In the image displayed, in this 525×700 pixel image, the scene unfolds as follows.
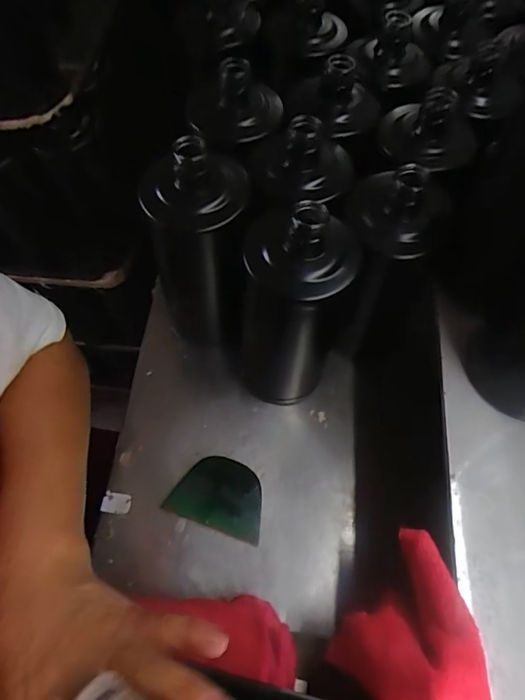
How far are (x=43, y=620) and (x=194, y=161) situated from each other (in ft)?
0.925

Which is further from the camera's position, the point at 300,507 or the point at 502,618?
the point at 300,507

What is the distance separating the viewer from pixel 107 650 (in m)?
0.229

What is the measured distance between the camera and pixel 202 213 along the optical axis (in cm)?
32.4

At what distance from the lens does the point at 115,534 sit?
0.375 m

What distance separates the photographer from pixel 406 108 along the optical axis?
38.7 centimetres

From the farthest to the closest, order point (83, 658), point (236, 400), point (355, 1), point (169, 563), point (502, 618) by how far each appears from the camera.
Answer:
point (355, 1) > point (236, 400) > point (169, 563) > point (502, 618) > point (83, 658)

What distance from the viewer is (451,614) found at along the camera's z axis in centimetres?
24.9

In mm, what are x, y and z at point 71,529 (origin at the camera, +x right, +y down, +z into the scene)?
(-116, 109, 280)

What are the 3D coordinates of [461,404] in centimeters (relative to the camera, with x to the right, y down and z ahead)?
(13.5, 3.7, 31.4)

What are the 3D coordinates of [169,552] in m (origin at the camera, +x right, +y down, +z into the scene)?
(-0.074, 0.163, 0.370)

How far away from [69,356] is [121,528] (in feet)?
0.480

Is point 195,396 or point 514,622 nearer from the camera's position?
point 514,622

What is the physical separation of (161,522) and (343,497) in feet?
0.505

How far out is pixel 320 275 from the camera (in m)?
0.294

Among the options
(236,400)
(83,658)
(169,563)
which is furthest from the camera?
(236,400)

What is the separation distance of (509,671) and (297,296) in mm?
236

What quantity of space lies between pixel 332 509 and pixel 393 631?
12.7cm

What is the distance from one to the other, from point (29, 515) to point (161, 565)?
0.412ft

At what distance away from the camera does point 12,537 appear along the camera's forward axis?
0.895ft

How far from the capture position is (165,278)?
0.393 meters

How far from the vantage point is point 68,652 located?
22.7 centimetres

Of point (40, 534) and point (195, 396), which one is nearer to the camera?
point (40, 534)
